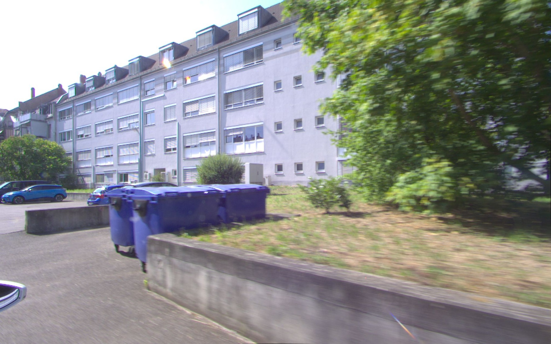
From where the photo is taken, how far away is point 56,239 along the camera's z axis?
23.7 ft

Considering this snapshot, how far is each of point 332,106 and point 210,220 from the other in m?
2.83

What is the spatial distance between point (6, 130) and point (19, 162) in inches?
862

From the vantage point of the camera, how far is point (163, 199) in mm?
4076

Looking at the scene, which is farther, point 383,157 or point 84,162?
point 84,162

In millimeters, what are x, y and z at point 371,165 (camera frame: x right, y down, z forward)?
(2065, -235, 6093)

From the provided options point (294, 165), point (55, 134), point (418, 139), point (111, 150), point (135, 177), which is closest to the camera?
point (418, 139)

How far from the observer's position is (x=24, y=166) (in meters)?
34.5

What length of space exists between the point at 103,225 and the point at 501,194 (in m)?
10.6

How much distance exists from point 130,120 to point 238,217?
31914mm

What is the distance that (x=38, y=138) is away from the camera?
37102 mm

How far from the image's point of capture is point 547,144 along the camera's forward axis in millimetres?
4129

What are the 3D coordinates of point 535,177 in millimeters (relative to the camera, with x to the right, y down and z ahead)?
(3516, -1, 3811)

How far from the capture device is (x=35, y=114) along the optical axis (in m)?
42.0

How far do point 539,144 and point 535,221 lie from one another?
4.82 feet

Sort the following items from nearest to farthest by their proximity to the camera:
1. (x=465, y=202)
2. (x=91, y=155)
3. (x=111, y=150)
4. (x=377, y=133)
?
(x=465, y=202) → (x=377, y=133) → (x=111, y=150) → (x=91, y=155)

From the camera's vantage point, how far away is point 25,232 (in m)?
7.97

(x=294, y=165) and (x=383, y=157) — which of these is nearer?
(x=383, y=157)

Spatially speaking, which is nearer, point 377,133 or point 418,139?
point 418,139

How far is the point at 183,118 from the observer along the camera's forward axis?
89.2 feet

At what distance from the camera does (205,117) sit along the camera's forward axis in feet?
83.9

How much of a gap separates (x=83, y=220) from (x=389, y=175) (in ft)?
31.0

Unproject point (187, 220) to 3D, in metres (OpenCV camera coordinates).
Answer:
(-1.36, 0.64, 4.35)
